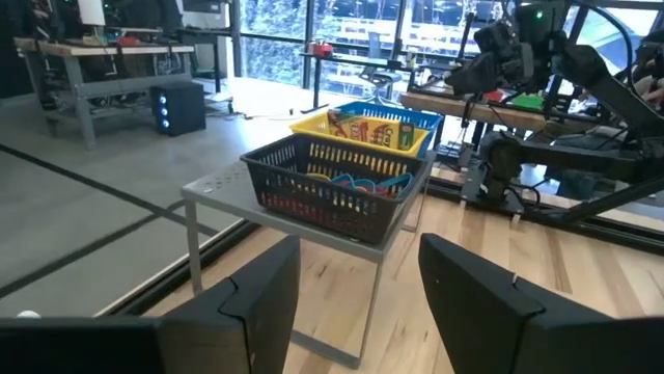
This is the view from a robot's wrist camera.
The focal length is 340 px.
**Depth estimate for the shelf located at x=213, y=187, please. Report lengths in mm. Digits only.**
370

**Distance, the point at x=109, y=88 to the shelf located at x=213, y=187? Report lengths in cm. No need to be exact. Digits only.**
342

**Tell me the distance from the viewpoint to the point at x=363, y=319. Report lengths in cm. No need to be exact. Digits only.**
42

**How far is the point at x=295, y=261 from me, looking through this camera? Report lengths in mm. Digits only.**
90

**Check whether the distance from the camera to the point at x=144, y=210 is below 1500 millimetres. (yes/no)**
No.

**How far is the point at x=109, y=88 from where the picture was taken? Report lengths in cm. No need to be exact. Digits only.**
304

